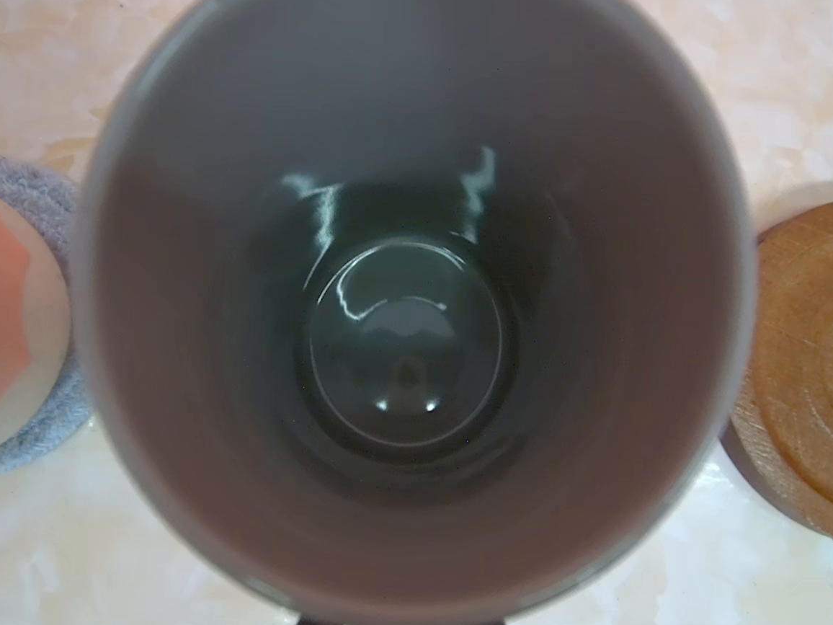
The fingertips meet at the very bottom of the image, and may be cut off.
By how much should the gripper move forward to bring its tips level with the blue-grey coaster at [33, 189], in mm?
Roughly 115mm
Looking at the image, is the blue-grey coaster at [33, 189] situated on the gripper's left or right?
Left
